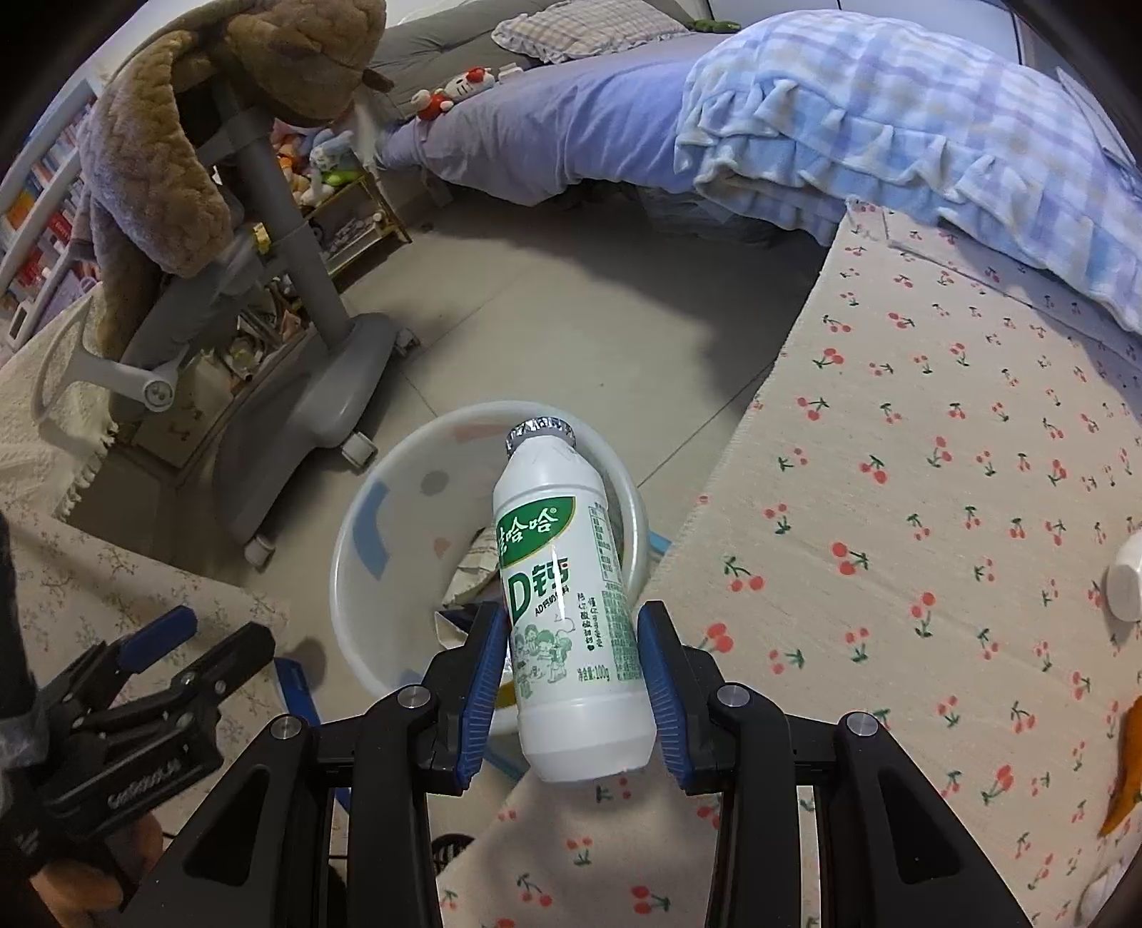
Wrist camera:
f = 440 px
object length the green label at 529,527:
0.026 m
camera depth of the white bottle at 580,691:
0.100 m
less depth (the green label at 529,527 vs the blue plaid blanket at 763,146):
the green label
